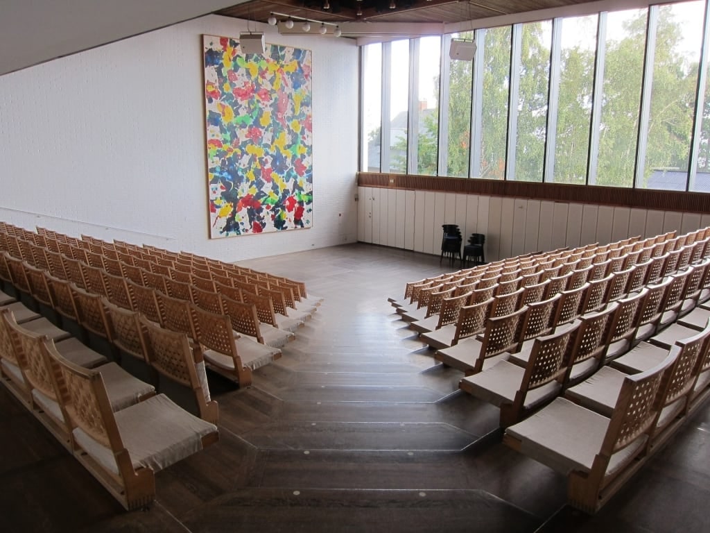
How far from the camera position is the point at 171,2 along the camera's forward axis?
2.76 metres

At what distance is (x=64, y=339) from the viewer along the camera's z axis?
4.02 m

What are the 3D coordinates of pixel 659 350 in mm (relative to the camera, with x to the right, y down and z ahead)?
(2247, 616, 3922)

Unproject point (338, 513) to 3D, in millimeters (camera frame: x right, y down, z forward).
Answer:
(-80, 1212, 2607)

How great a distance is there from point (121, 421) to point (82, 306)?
64.9 inches

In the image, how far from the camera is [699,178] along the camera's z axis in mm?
9641

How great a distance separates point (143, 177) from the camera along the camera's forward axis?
1100cm

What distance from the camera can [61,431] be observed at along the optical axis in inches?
122

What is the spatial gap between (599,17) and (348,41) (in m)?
6.44

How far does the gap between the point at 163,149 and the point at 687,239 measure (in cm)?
975

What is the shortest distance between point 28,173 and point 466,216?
30.3ft

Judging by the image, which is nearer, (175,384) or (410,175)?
(175,384)

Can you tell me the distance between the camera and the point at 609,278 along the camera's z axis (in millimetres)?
4992

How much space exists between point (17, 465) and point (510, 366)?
3.07 metres

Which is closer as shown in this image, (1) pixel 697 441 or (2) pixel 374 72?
(1) pixel 697 441

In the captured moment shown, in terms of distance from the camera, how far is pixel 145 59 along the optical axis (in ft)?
35.3

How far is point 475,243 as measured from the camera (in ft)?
41.0

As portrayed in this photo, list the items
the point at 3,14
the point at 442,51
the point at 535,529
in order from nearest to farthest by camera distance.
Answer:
the point at 535,529 < the point at 3,14 < the point at 442,51

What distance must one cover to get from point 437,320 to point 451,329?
875mm

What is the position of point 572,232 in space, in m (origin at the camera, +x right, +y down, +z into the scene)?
(4.59, -0.72, 11.22)

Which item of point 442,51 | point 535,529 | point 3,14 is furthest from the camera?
point 442,51

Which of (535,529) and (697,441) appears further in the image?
(697,441)

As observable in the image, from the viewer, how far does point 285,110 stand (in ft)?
43.1
